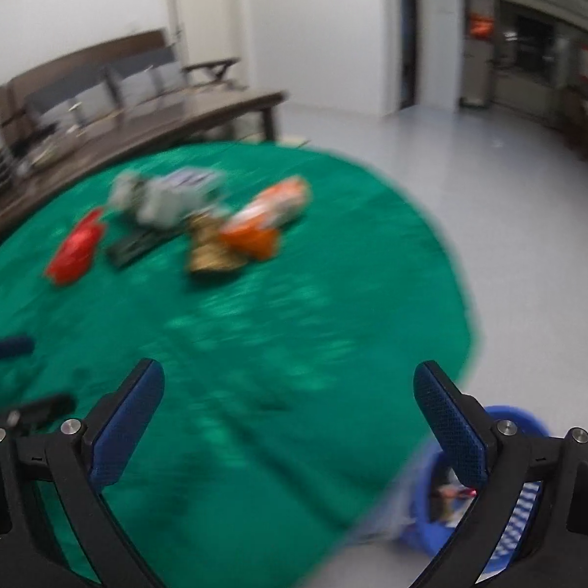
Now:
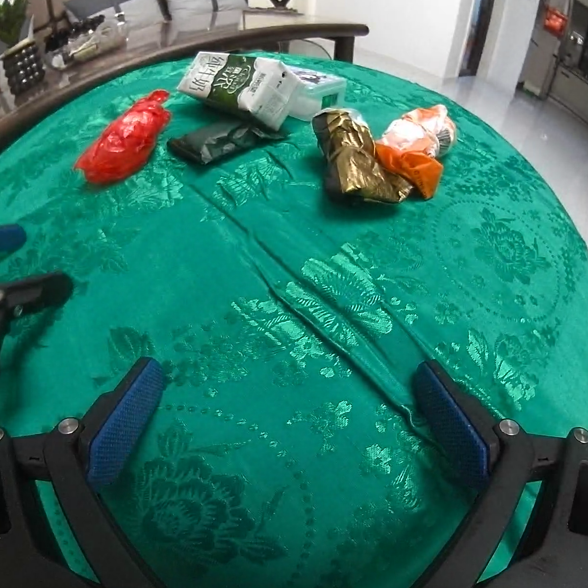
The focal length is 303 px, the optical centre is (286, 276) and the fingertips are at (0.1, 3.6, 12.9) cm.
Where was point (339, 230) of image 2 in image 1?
[196, 297]
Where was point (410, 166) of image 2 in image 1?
[245, 241]
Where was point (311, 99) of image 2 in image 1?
[198, 198]
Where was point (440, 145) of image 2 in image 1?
[281, 214]
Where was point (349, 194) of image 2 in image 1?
[199, 272]
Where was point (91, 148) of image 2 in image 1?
[53, 262]
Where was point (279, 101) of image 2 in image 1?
[165, 211]
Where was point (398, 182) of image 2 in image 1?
[242, 253]
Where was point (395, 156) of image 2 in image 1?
[232, 237]
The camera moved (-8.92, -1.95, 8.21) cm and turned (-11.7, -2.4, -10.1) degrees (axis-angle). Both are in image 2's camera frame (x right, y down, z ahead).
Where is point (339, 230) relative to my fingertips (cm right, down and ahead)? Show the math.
In image 1: (196, 297)
Lens distortion: small
Without the rotation = (196, 297) rotated by (11.7, 2.4, 10.1) degrees = (212, 220)
Disparity in x = 212 - 339 = -127 px
Pixels from centre = 212 - 286 = -74 px
Depth = (focal length * move right - pixels from centre * move ahead) / disparity = (303 * (-8.92) - (-74) * 8.21) / (-127) = (-2702.76 - (-607.54)) / (-127) = -2095.22 / (-127) = 16.5 cm
Right of the camera = (x - centre x) * depth / focal length = (339 - 286) * 16.5 / 303 = 2.9 cm
Down from the camera = (y - centre y) * depth / focal length = (230 - 276) * 16.5 / 303 = -2.5 cm
Offset = (right, down, depth) - fingertips = (2.9, -2.5, 16.5) - (0.1, 3.6, 12.9) = (2.8, -6.1, 3.6) cm
Between the fingers? no
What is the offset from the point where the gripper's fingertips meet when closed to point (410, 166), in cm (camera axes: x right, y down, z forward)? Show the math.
In image 1: (245, 241)
Lens distortion: too large to triangulate
Depth by eye: about 16.5 cm
Right of the camera: about 7.5 cm
Down from the camera: about -6.7 cm
Offset = (right, down, depth) - fingertips = (7.5, -6.7, 16.5) - (0.1, 3.6, 12.9) = (7.4, -10.3, 3.6) cm
Between the fingers? no
